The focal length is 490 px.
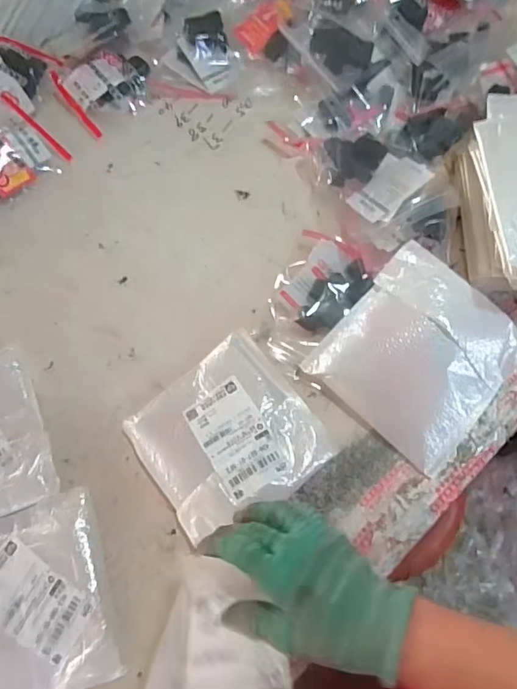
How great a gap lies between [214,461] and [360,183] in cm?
39.7

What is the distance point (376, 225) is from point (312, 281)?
0.107 m

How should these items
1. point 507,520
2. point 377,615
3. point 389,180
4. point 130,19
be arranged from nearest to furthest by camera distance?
point 377,615, point 389,180, point 130,19, point 507,520

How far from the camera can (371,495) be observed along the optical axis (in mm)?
545

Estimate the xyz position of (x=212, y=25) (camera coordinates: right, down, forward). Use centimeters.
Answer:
(-7.1, -49.4, 75.6)

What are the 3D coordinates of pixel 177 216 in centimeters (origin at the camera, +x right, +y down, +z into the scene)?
(-11.3, -18.0, 68.3)

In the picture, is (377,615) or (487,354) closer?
(377,615)

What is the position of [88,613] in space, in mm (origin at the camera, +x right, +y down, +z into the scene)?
(-175, 276, 501)

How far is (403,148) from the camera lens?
657 mm

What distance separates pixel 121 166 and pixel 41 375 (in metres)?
0.326

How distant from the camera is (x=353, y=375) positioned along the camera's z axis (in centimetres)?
56.2

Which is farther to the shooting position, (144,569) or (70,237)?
(70,237)

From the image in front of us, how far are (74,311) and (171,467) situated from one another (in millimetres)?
259

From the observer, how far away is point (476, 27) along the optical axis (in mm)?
696

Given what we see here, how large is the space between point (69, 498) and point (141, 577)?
0.117 metres

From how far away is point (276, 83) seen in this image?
2.447 ft

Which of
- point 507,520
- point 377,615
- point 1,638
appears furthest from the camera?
point 507,520

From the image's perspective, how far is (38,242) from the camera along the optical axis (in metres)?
0.690

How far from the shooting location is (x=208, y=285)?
651 mm

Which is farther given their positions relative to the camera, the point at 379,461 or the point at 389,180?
the point at 389,180

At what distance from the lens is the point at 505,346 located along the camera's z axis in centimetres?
55.4

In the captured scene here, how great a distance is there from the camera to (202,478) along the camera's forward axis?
53.4 cm

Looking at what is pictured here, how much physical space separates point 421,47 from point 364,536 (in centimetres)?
63.4
